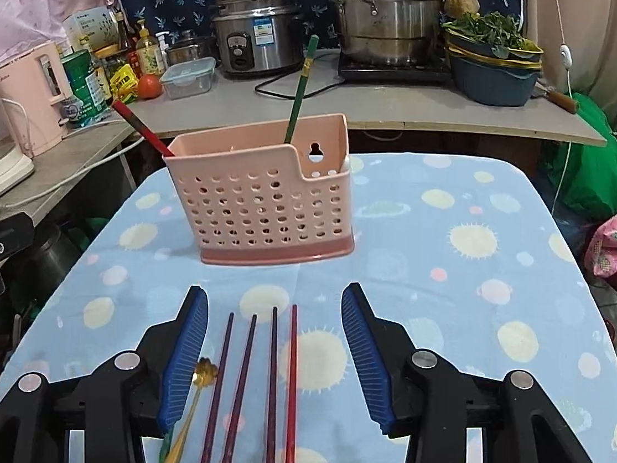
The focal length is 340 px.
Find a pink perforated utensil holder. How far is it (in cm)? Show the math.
Location: (261, 201)
Edges: (182, 203), (350, 184)
Span in the image = √((350 - 182)² + (203 - 184)²) = 169 px
True span ≈ 17.9 cm
Depth = focal length × true span / span in the image = 340 × 17.9 / 169 = 36.0 cm
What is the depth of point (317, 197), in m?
0.342
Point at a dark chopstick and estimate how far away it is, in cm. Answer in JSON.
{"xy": [273, 349], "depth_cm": 30.1}
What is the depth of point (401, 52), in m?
0.704
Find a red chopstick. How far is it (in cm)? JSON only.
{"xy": [218, 386], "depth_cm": 27.4}
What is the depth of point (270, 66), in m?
0.876
